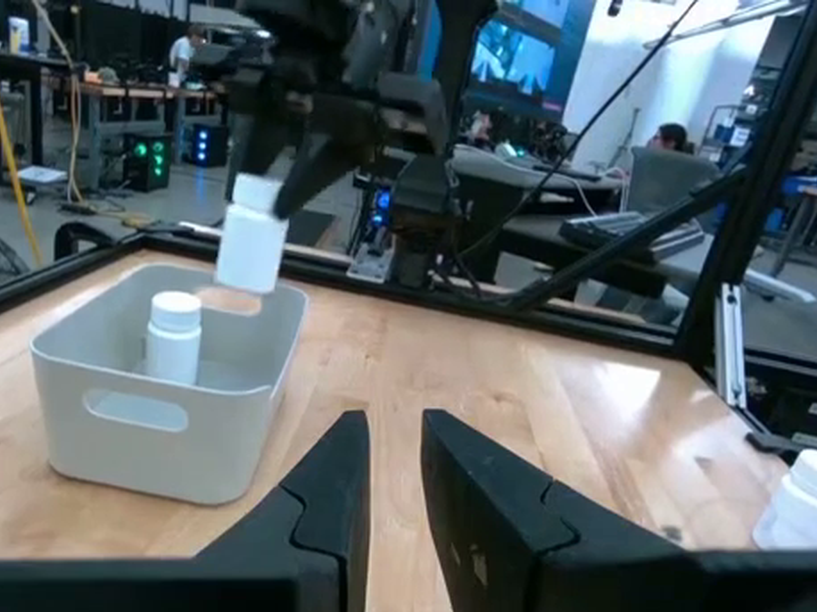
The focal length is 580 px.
Q1. Which side of the basket at (150, 436) do I nudge, left or right, so it ends up farther from the middle of the image?
1) left
2) right
A1. 2

Q2. If the goal is to get the round cap at (175, 311) farther from the photo's vertical midline, should I tap its right or left side?
1) left
2) right
A2. 2

